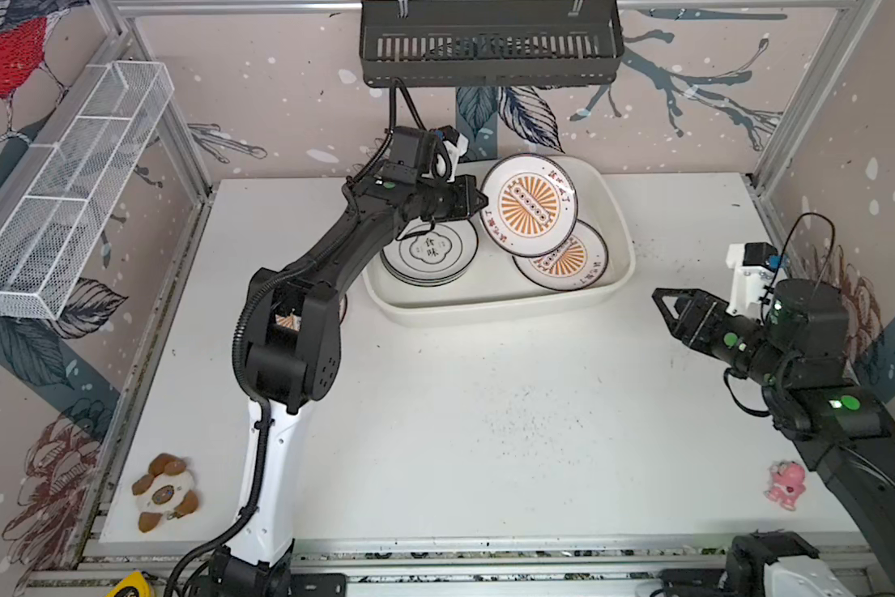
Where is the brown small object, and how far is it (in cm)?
(167, 492), 81.6 cm
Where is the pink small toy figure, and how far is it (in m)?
(788, 477), 0.833 m
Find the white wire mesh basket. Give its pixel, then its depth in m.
(30, 266), 0.716 m
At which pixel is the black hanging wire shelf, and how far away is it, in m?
(451, 42), 1.080 m
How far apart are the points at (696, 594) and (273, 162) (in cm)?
103.7
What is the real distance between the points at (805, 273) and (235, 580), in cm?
108.3
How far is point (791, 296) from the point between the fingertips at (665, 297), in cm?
20.4
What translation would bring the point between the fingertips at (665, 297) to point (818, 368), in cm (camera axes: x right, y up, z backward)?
7.7, -4.7, 20.2
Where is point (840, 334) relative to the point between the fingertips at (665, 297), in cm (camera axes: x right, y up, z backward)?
8.9, -1.2, 21.6
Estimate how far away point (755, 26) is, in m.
1.008
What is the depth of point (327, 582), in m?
0.761
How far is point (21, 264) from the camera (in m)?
0.717
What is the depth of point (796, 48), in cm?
104.2
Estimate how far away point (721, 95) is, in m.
1.124
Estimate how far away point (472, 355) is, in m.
0.980
